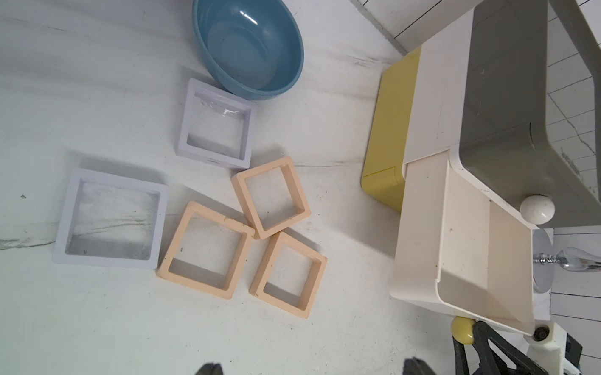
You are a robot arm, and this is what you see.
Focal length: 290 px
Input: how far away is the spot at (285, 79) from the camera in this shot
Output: approximately 13.1 inches
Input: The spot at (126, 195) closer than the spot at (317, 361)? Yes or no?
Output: yes
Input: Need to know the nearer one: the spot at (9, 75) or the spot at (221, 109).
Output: the spot at (9, 75)
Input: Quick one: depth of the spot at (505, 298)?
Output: approximately 14.0 inches
